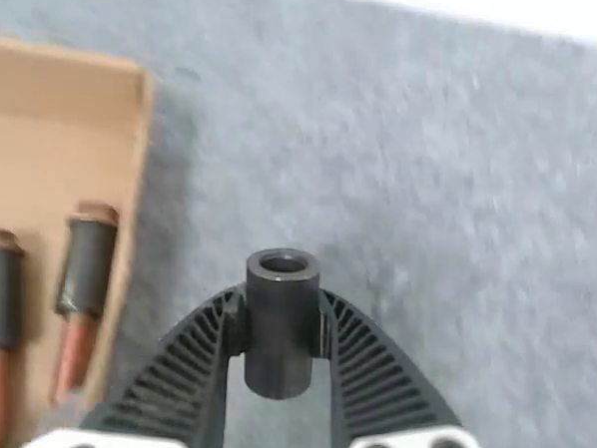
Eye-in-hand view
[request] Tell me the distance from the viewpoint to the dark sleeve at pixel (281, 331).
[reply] Approx. 11.1 centimeters.
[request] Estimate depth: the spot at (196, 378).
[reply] Approx. 9.2 centimeters.
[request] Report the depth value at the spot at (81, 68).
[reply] Approx. 19.1 centimeters.
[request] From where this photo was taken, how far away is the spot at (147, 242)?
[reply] Approx. 20.2 centimeters.
